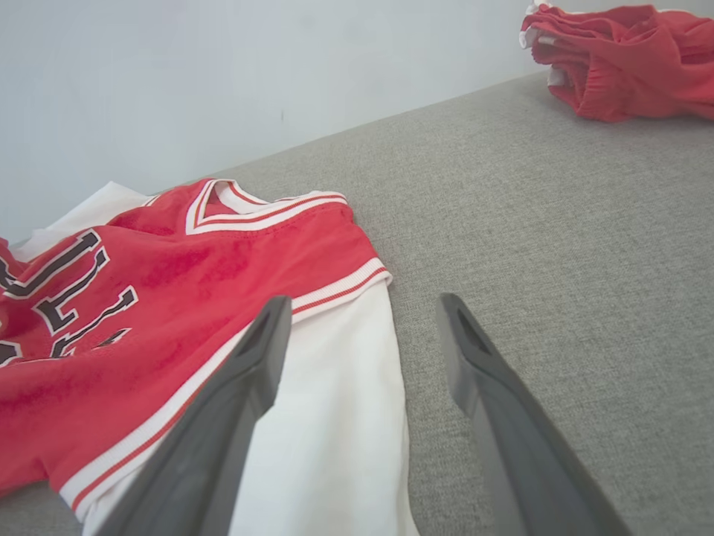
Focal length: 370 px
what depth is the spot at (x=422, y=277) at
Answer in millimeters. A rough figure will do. It's 183 mm away.
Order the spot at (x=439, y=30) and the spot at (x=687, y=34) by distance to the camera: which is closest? I'd say the spot at (x=687, y=34).
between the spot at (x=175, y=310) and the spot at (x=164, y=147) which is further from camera It would be the spot at (x=164, y=147).
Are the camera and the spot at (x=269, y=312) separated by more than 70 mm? Yes
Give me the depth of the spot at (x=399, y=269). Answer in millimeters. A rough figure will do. 192 mm from the camera.
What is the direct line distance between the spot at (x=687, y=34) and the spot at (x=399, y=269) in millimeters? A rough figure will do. My estimate is 214 mm.
